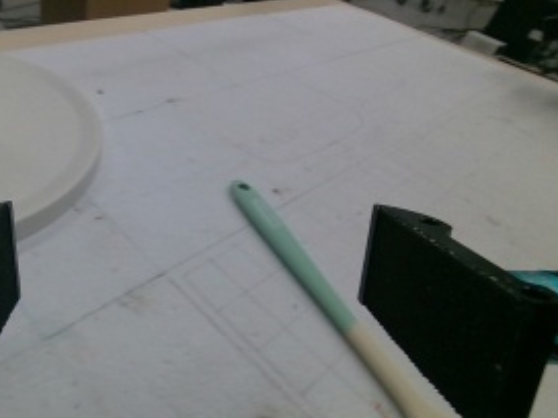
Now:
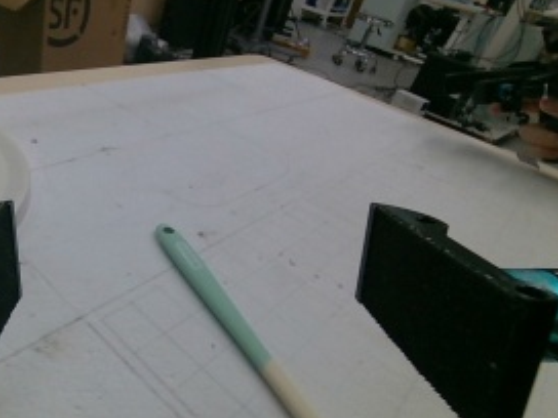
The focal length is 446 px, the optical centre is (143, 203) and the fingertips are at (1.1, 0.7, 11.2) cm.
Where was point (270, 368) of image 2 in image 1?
[355, 331]
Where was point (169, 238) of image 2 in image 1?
[245, 195]
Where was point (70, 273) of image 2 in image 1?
[148, 229]
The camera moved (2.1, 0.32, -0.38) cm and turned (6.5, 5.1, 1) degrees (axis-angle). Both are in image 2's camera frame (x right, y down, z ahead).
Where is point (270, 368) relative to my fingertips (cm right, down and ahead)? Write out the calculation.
Same point in image 1: (355, 331)
Lens distortion: small
Without the rotation = (355, 331) rotated by (-6.5, -5.1, -1) degrees = (318, 378)
Shift in x = 318 − 270 = 48 px
Pixels from centre = 318 − 143 = 175 px
Depth = (focal length × move right − pixels from centre × move ahead) ÷ shift = (446 × 2.1 − 175 × (-0.38)) ÷ 48 = (936.6 − (-66.5)) ÷ 48 = 1003.1 ÷ 48 = 20.9 cm
Right of the camera = (x − centre x) × depth ÷ focal length = (270 − 143) × 20.9 ÷ 446 = 6.0 cm
Down from the camera = (y − centre y) × depth ÷ focal length = (368 − 203) × 20.9 ÷ 446 = 7.7 cm
Offset = (right, down, depth) − fingertips = (6.0, 7.7, 20.9) − (1.1, 0.7, 11.2) = (4.9, 7.0, 9.7) cm
Between the fingers? no
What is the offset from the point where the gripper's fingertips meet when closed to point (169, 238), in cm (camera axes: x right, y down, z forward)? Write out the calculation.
Same point in image 1: (245, 195)
Lens distortion: small
Without the rotation = (245, 195) rotated by (-6.5, -5.1, -1) degrees = (205, 244)
Shift in x = 205 − 169 = 36 px
Pixels from centre = 205 − 143 = 62 px
Depth = (focal length × move right − pixels from centre × move ahead) ÷ shift = (446 × 2.1 − 62 × (-0.38)) ÷ 36 = (936.6 − (-23.56)) ÷ 36 = 960.16 ÷ 36 = 26.7 cm
Right of the camera = (x − centre x) × depth ÷ focal length = (169 − 143) × 26.7 ÷ 446 = 1.6 cm
Down from the camera = (y − centre y) × depth ÷ focal length = (238 − 203) × 26.7 ÷ 446 = 2.1 cm
Offset = (right, down, depth) − fingertips = (1.6, 2.1, 26.7) − (1.1, 0.7, 11.2) = (0.5, 1.4, 15.5) cm
Between the fingers? no
